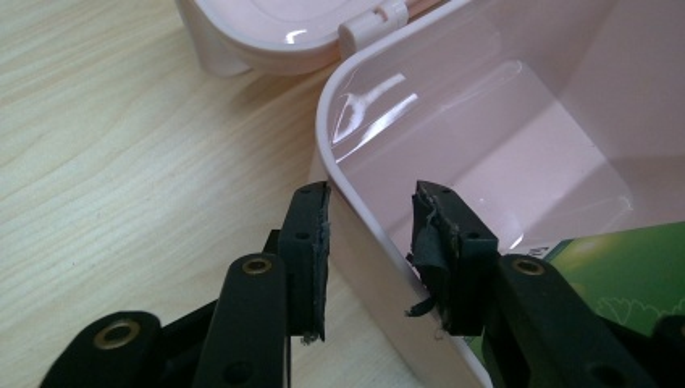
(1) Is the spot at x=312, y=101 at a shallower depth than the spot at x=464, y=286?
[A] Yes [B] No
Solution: B
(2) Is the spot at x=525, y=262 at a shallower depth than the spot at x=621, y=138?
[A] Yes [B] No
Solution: A
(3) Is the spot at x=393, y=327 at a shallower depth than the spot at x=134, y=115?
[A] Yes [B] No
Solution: A
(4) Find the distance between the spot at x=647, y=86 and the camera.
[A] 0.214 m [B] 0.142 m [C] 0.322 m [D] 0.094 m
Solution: A
